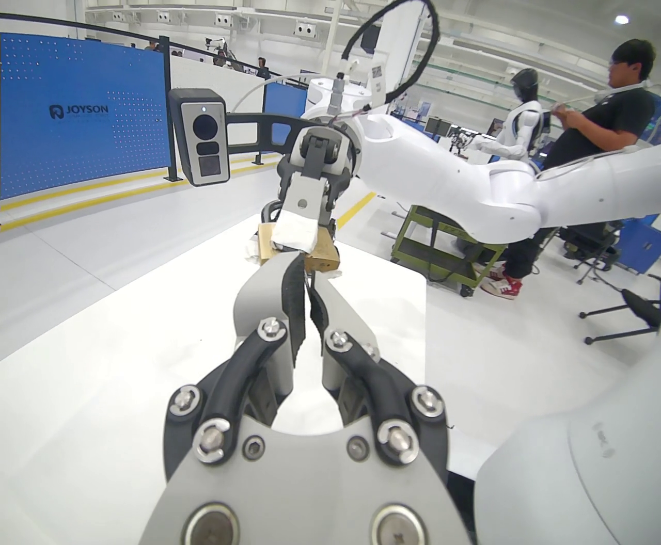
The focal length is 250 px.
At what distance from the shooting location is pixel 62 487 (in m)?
0.22

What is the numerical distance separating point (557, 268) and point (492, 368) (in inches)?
102.37

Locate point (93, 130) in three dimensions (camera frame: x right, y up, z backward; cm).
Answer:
(-156.6, 103.9, -164.3)

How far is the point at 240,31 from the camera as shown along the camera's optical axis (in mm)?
4690

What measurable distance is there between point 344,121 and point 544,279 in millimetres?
3345

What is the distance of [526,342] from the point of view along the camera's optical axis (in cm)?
160.5

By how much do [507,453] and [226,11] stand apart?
23.125 ft

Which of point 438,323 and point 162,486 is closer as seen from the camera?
point 162,486

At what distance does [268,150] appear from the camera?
236mm

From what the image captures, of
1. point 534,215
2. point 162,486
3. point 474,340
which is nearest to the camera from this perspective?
point 162,486

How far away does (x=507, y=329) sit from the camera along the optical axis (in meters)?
1.67

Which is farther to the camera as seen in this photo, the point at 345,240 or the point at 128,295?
the point at 345,240

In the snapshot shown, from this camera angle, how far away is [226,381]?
7.0cm

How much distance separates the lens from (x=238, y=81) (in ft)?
8.49

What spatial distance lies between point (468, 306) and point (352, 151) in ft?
6.37

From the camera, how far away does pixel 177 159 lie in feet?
7.82

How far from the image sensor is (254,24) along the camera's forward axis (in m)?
4.64

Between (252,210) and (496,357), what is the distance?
7.090 ft

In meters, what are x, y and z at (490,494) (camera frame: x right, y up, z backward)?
(0.252, -0.310, -0.320)

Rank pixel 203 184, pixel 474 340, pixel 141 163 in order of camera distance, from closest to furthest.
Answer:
pixel 203 184
pixel 474 340
pixel 141 163

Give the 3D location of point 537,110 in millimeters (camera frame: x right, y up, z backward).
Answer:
(1749, 1276, -1755)

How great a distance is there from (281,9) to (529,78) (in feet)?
16.93

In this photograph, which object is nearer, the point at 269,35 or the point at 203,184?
the point at 203,184
